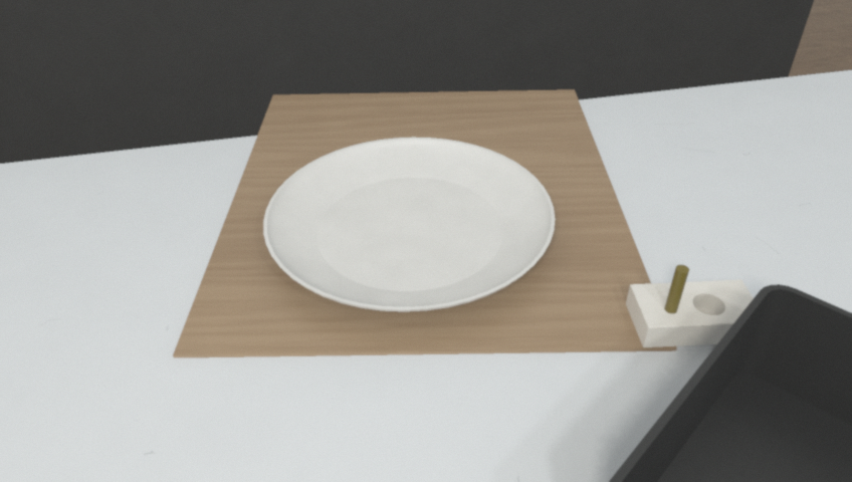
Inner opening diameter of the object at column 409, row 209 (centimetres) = 18.4
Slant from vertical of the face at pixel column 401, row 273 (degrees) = 90
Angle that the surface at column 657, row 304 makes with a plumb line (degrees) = 90
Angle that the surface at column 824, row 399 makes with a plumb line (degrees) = 0
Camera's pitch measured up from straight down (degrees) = 52
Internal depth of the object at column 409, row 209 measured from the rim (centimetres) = 1.6
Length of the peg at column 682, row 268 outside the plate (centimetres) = 2.9
